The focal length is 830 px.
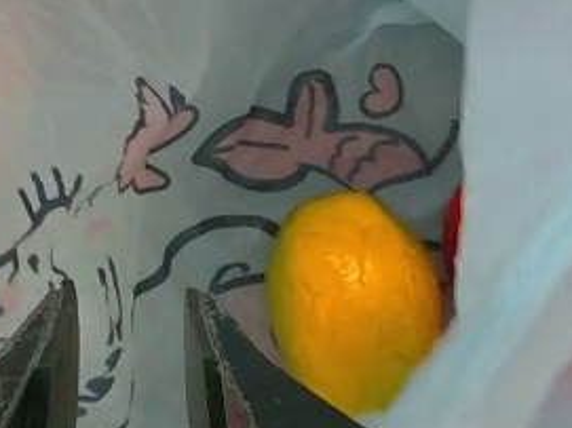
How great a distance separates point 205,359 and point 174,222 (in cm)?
21.0

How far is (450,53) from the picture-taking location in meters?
0.36

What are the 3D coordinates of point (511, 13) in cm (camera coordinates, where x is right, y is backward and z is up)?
(7.5, -29.3, 6.8)

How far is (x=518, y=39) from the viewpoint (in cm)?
29.4

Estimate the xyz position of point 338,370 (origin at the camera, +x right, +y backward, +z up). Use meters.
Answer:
(0.018, -0.305, -0.056)

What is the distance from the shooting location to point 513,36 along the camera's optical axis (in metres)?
0.29

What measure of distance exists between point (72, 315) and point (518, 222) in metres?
0.19

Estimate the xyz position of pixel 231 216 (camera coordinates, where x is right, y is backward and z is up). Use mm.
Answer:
(-23, -338, -1)

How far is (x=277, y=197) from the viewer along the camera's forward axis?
1.136 ft

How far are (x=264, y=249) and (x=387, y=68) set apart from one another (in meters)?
0.09

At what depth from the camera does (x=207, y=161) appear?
32.9 centimetres

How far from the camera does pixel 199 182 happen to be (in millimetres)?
328

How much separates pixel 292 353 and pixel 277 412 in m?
0.22

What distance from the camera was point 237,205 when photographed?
339 millimetres

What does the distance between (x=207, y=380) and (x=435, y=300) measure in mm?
218

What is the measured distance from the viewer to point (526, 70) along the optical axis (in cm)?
29.6

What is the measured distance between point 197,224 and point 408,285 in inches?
3.30

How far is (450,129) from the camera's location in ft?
1.18
